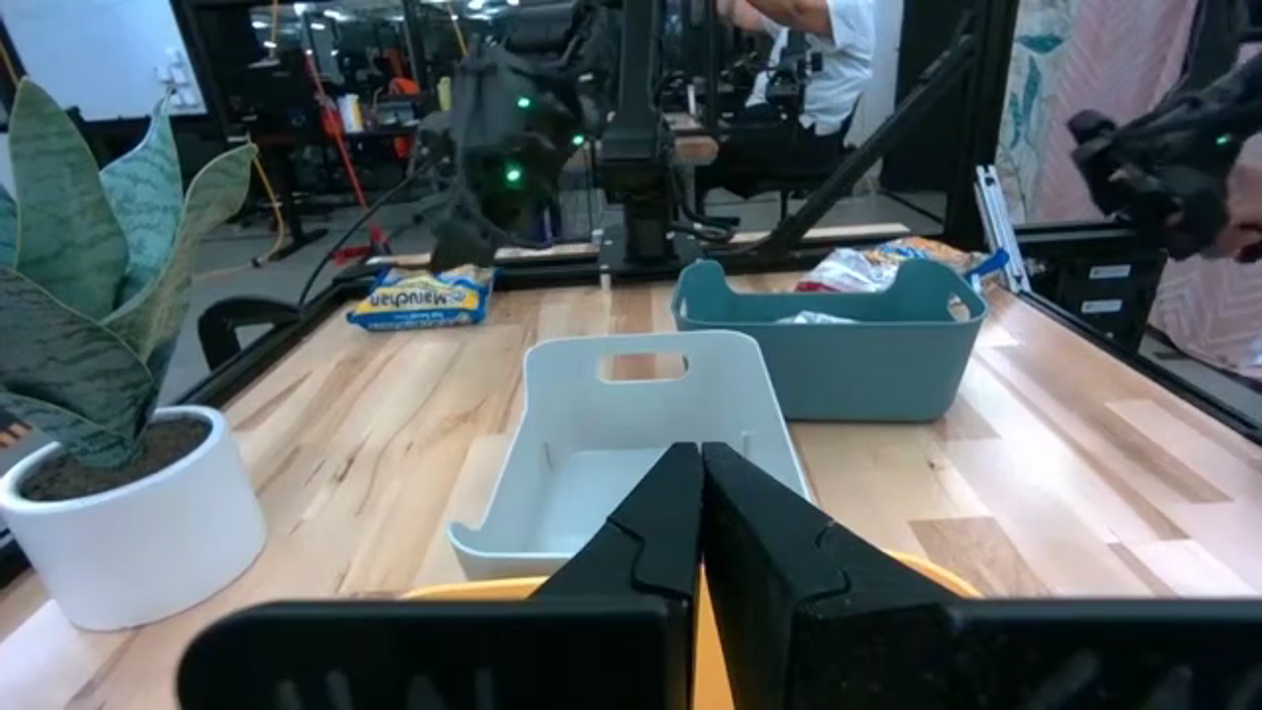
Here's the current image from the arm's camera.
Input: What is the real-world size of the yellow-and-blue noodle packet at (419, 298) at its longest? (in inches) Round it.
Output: 5 in.
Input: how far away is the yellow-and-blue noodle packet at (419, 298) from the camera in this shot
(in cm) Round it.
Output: It's roughly 65 cm from the lens.
